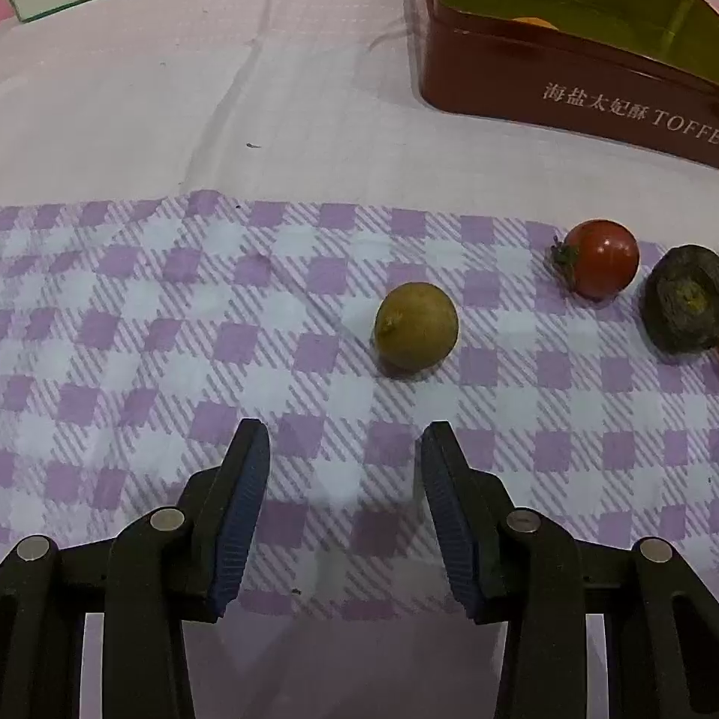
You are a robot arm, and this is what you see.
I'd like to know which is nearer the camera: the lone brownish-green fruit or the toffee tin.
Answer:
The lone brownish-green fruit is closest.
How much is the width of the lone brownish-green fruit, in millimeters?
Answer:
Roughly 24 millimetres.
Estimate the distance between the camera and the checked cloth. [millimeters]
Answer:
143 millimetres.
